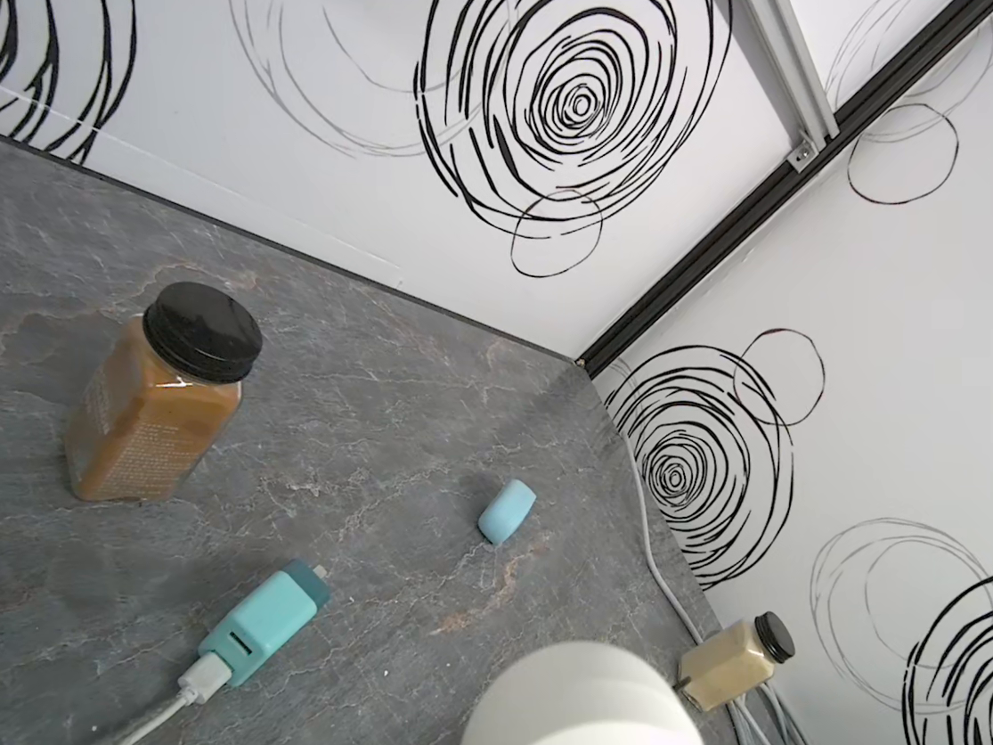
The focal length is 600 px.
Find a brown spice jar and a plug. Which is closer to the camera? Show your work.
Brown spice jar: at (160, 400), depth ≈ 25.1 cm
Plug: at (291, 597), depth ≈ 28.3 cm
Compare the depths: 25.1 < 28.3
Closer: brown spice jar
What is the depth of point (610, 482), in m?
0.72
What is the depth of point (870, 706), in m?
0.68
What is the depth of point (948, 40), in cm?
68.5
